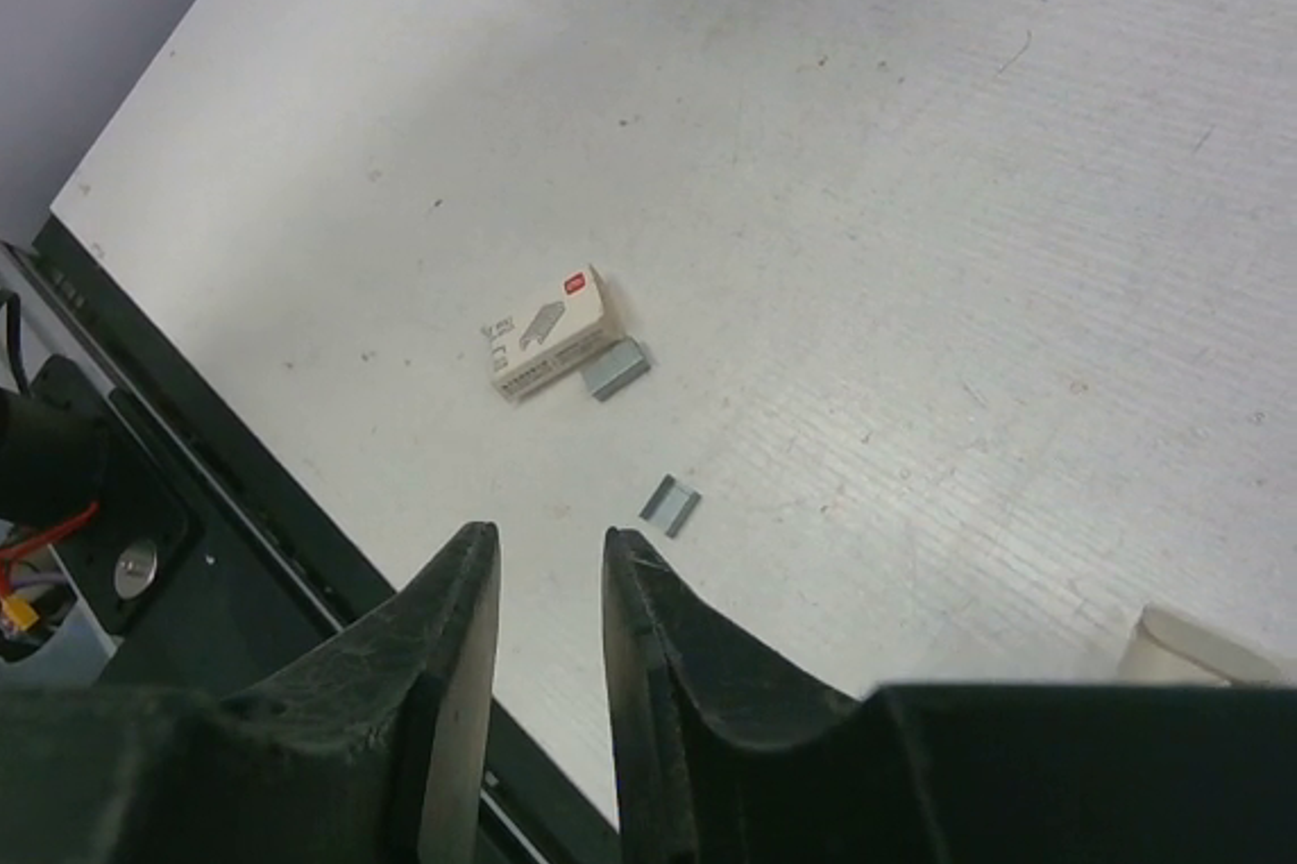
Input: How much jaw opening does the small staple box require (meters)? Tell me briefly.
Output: It measures about 0.033 meters.
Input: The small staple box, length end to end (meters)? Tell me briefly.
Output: Around 0.052 meters long.
